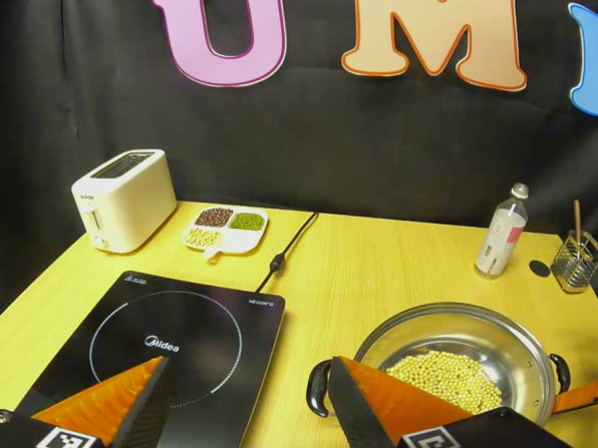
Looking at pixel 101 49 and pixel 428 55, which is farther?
pixel 101 49

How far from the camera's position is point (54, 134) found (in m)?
0.66

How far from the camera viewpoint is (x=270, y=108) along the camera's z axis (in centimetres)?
63.2

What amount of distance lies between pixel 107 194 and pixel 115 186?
0.076 ft

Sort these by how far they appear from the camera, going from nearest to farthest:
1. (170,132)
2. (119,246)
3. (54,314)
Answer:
(54,314) → (119,246) → (170,132)

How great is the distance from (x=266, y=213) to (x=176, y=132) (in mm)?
315

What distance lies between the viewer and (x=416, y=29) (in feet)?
1.52

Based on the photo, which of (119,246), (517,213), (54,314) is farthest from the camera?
(119,246)

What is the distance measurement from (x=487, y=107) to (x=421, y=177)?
0.758ft

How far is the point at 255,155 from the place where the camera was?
2.312ft

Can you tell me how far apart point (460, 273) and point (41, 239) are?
1045 mm

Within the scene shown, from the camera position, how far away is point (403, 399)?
10.4 centimetres

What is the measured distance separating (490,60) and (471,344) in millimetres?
565

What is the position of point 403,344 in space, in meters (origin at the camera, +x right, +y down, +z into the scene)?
(0.139, 0.172, 0.370)

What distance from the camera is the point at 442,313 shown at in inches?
14.62

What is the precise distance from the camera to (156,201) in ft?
2.07

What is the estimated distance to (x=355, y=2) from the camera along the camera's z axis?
1.492 feet

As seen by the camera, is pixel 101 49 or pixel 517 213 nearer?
pixel 517 213

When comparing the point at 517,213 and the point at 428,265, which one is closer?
the point at 517,213

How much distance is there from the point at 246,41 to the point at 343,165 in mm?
364

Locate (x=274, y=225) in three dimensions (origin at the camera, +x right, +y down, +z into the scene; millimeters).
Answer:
(-54, 3, 702)

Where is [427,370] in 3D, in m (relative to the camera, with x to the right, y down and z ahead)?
(0.182, 0.220, 0.367)

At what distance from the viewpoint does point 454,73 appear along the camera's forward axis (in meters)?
0.51
